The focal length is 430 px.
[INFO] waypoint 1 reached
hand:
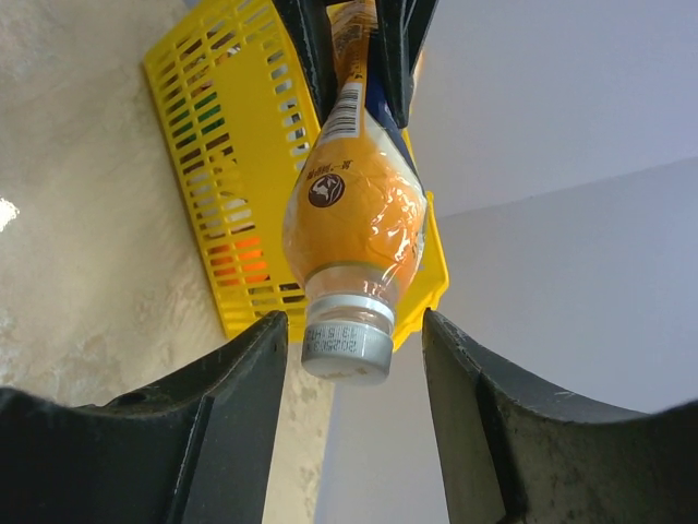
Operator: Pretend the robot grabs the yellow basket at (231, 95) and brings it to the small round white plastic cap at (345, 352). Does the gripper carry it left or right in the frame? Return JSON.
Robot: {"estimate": "right"}
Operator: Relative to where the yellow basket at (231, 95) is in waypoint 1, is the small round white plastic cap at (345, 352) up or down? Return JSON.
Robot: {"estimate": "down"}
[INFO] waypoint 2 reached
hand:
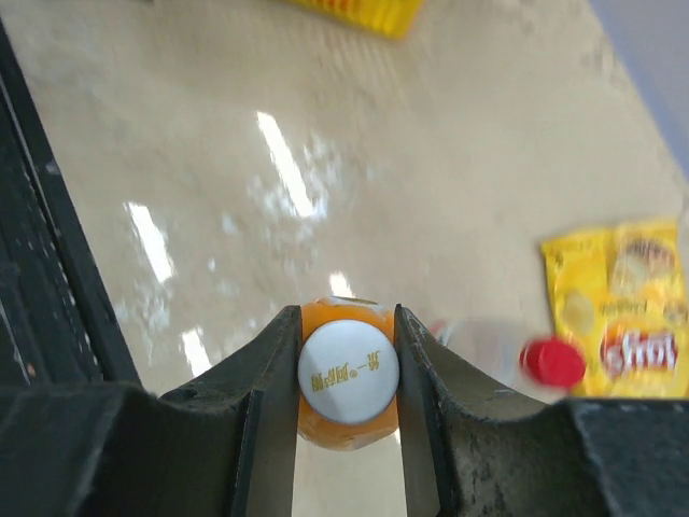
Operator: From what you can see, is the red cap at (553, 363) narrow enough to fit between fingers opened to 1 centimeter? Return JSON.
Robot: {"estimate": false}
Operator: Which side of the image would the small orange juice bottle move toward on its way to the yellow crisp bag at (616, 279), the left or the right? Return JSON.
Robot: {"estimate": "right"}
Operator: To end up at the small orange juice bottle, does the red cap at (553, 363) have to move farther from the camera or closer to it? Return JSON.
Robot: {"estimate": "closer"}
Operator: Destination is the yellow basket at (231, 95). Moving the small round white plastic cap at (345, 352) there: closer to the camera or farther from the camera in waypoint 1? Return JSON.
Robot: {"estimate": "farther"}
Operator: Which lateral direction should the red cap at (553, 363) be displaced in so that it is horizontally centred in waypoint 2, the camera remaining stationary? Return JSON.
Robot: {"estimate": "left"}
